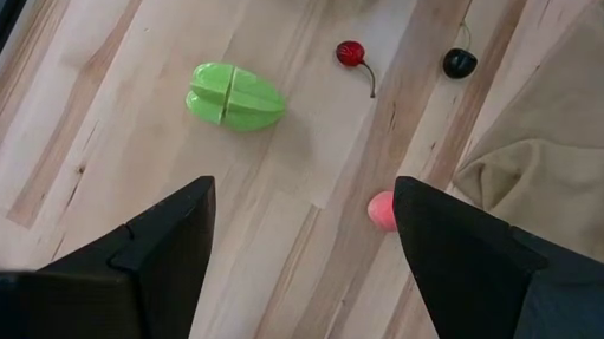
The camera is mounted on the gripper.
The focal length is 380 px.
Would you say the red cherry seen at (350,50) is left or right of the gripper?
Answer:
Right
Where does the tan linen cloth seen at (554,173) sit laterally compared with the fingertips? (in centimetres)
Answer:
Right: 21.4cm
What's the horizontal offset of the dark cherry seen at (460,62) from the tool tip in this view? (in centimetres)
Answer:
Right: 13.9cm
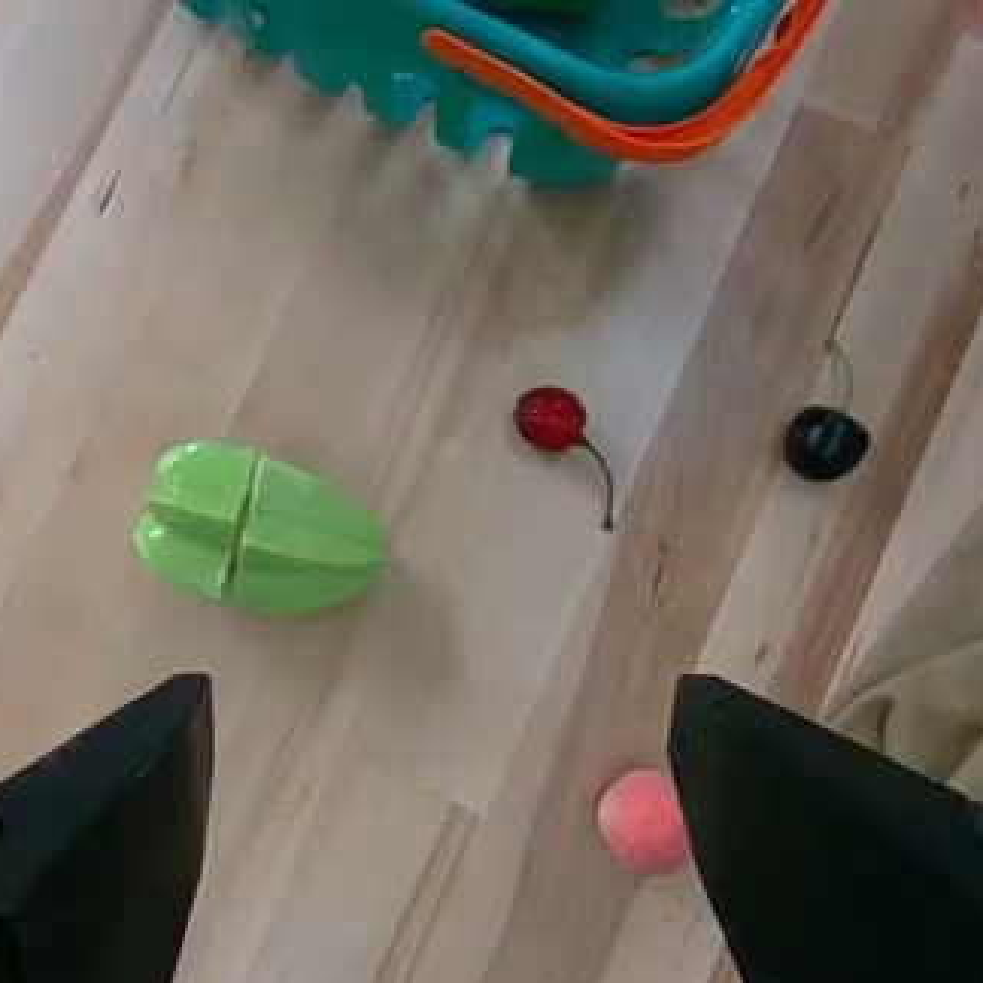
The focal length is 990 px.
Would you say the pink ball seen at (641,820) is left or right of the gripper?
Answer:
Right
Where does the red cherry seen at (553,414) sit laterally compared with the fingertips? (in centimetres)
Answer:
Right: 4.8cm
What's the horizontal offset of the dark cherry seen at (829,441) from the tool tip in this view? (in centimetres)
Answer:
Right: 13.8cm
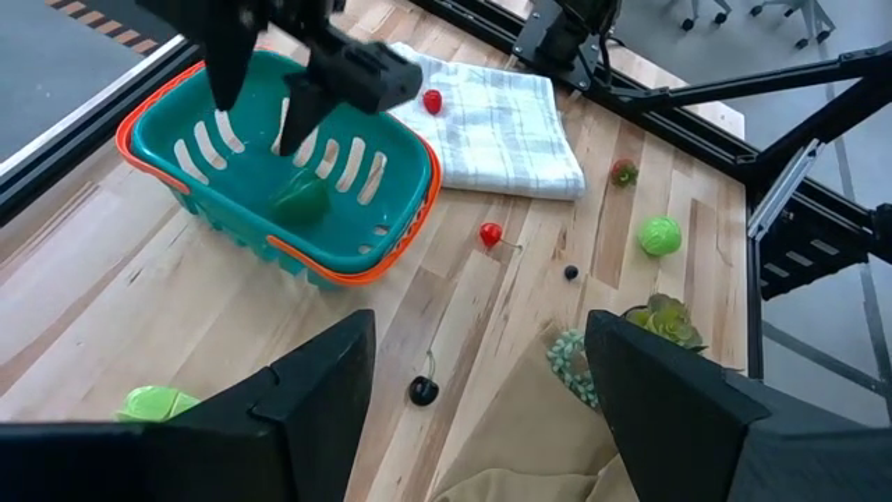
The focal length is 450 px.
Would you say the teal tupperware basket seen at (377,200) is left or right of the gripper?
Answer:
Left
